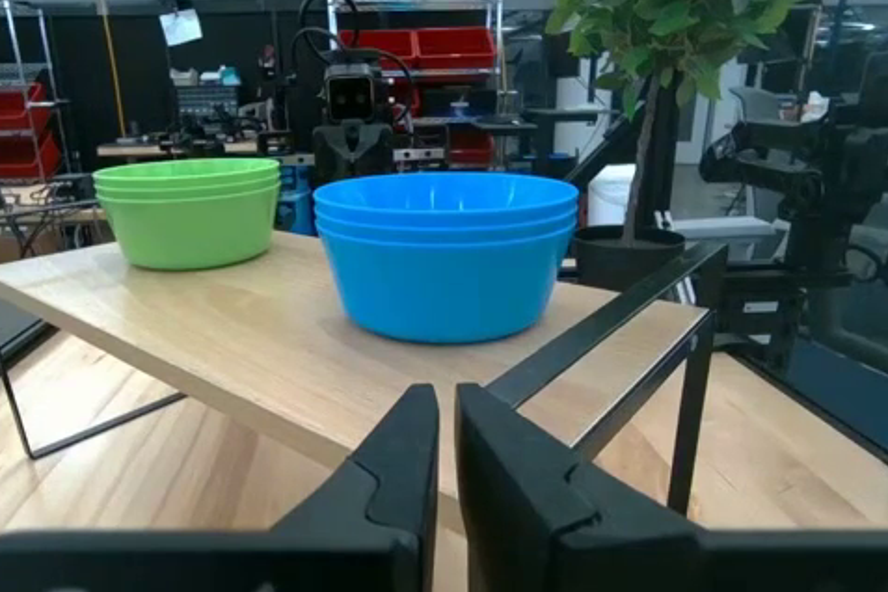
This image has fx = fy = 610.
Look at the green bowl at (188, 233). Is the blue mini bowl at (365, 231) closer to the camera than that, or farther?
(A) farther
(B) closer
B
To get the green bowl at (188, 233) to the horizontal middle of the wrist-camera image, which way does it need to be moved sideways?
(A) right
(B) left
A
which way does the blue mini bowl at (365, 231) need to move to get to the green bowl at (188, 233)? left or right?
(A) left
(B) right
A
